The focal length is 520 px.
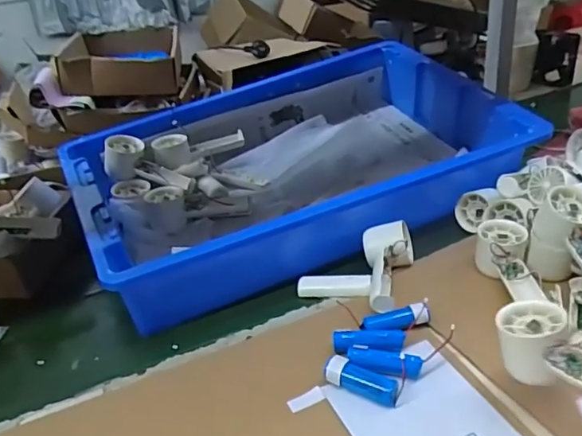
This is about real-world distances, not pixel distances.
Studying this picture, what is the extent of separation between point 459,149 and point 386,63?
0.251 m

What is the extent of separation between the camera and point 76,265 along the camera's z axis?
76.5 centimetres

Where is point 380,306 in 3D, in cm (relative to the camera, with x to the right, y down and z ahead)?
(10.1, 10.0, 58.5)

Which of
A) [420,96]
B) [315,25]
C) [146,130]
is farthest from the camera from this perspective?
[315,25]

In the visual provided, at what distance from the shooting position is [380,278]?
0.606m

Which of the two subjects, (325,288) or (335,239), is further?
(335,239)

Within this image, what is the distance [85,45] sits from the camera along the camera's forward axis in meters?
1.078

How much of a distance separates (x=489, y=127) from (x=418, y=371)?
1.504 ft

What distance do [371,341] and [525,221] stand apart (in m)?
0.261

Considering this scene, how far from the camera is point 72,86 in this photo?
0.939 metres

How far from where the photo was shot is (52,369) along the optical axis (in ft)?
2.357

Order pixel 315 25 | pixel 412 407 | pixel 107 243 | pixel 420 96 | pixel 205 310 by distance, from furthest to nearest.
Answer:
1. pixel 315 25
2. pixel 420 96
3. pixel 205 310
4. pixel 107 243
5. pixel 412 407

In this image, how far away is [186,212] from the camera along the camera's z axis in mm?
799

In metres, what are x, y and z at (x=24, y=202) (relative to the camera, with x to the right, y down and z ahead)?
(-0.386, -0.023, 0.776)

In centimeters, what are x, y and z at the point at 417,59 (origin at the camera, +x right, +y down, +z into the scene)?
(23.5, -29.5, 96.1)

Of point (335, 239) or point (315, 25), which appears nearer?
point (335, 239)

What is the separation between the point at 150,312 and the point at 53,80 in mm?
531

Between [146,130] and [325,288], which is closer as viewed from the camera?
[325,288]

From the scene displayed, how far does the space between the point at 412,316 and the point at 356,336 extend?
0.068 m

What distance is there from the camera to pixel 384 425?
1.565 ft

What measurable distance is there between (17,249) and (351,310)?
1.453ft

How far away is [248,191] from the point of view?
0.841m

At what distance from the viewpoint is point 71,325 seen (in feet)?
2.477
